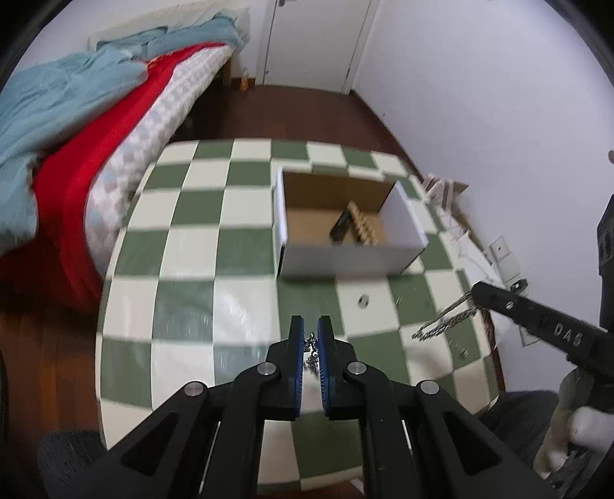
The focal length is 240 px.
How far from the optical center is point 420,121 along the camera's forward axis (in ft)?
3.66

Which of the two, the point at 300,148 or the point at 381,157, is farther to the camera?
the point at 381,157

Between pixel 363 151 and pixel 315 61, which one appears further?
pixel 315 61

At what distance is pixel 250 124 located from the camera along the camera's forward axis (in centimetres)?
129.3

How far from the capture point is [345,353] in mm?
85

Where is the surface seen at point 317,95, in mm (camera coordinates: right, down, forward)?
(79, -1520, 1790)

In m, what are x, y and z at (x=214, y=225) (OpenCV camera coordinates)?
(-0.132, -0.048, 0.309)

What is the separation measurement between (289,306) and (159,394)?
0.612 ft

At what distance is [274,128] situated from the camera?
4.269 ft

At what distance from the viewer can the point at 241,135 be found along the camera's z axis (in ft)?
3.94

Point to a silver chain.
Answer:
[312,346]

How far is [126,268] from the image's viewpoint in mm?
247

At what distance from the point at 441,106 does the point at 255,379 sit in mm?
1412

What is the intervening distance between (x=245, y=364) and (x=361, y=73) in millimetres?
2443

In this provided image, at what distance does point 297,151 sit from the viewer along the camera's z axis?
438 mm

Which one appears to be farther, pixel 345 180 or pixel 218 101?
pixel 218 101

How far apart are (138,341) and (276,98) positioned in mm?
1983

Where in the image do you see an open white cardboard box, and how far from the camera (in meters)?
[345,259], 0.271 meters

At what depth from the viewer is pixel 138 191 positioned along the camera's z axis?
31.5 centimetres
